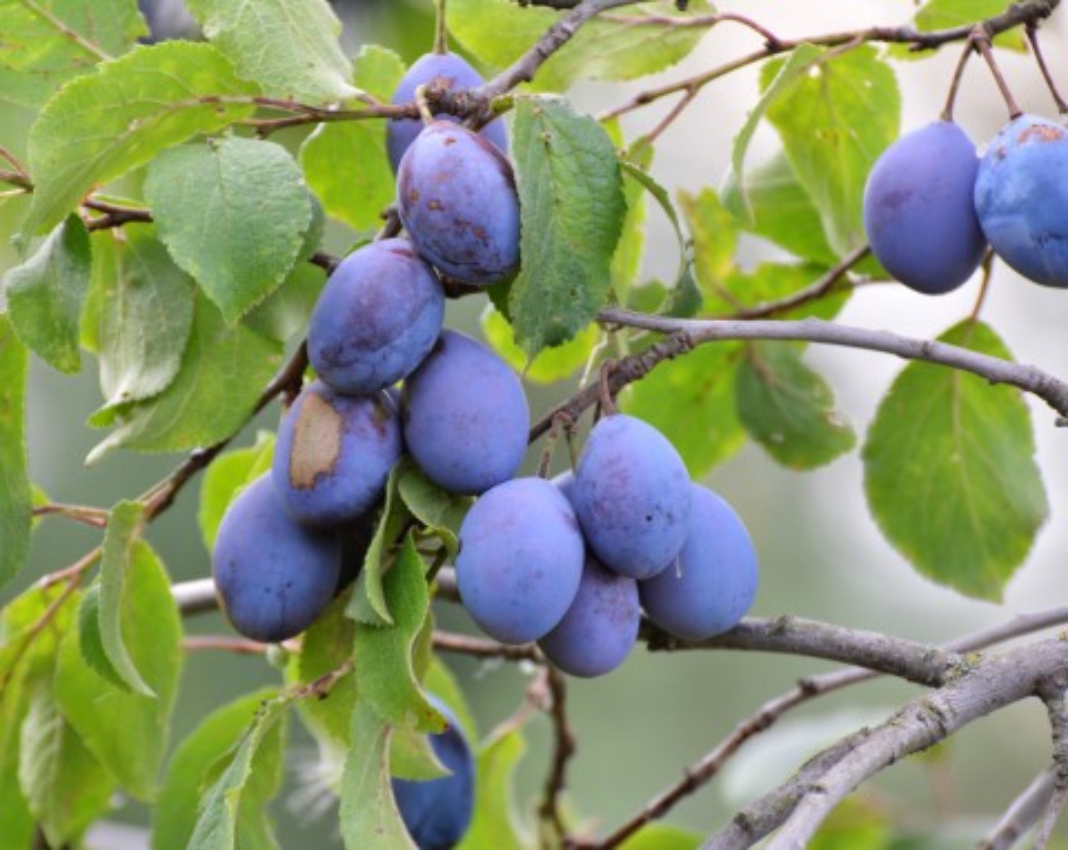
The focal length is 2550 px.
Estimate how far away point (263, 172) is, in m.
0.512
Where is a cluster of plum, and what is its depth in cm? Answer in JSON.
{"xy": [606, 552], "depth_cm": 51.1}
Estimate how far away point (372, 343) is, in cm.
50.3
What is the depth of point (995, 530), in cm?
67.4
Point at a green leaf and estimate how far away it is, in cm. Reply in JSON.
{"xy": [955, 472], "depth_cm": 67.5}
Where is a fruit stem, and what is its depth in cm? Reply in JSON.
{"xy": [995, 70], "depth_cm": 57.9}
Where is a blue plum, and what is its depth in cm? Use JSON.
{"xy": [926, 210], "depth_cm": 57.4}
